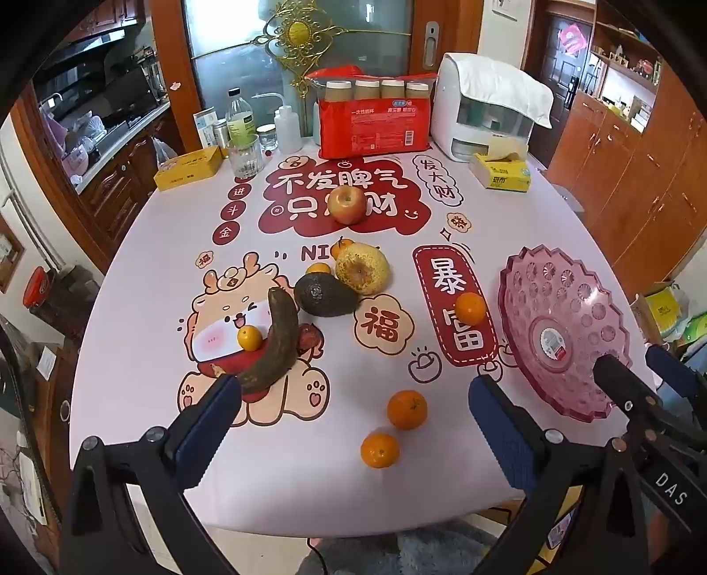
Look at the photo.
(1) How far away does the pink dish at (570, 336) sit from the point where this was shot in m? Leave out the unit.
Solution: 0.334
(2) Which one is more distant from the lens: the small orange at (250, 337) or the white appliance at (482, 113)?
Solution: white appliance
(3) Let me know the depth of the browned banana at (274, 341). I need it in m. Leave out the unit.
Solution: 0.294
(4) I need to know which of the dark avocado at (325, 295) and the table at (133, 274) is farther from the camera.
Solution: table
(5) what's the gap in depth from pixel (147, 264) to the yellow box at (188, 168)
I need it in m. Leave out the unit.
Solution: 0.120
